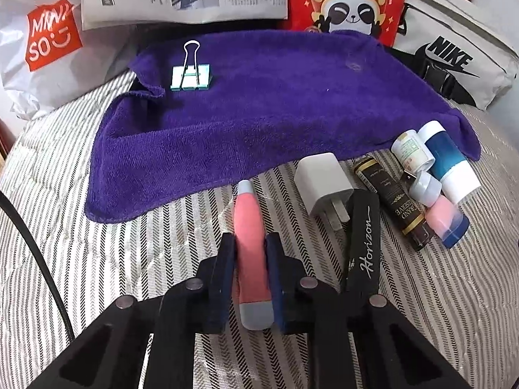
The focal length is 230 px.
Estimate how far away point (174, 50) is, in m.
0.25
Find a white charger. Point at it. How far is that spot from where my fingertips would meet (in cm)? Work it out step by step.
Where the fingertips would meet: pixel (248, 241), depth ≈ 13.1 cm
White charger: pixel (324, 186), depth ≈ 12.2 cm
Ahead = object depth − fingertip depth = 12.2 − 13.1 = -0.9 cm
Right of the fingertips ≈ 4.2 cm
Down from the fingertips ≈ -3.2 cm
Straight-line distance = √(ahead² + right² + down²) = √((-0.9)² + 4.2² + (-3.2)²) = 5.4 cm
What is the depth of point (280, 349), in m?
0.09
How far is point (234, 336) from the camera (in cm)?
9.6
